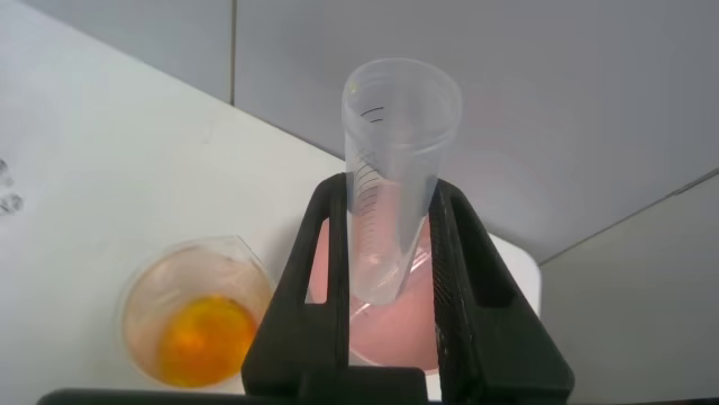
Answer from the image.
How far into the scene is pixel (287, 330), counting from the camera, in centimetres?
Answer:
7.6
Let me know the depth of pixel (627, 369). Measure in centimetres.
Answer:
56.7
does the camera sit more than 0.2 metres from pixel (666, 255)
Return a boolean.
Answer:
True
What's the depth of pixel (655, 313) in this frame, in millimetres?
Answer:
436
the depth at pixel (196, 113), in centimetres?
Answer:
38.1
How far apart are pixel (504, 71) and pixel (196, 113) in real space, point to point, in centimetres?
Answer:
30.0
